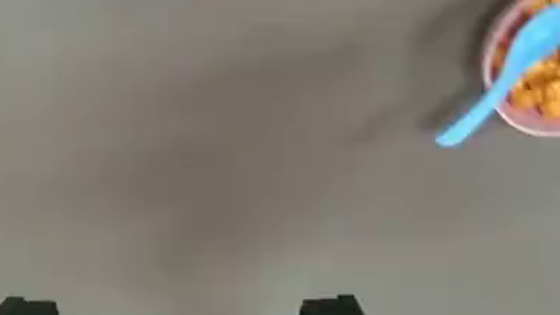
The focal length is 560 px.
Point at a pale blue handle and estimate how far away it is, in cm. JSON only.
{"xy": [496, 95], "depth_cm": 46.2}
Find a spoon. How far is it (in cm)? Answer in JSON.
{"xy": [544, 34], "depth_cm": 45.3}
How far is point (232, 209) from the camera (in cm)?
57.1
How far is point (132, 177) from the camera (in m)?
0.555
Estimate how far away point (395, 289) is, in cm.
61.7
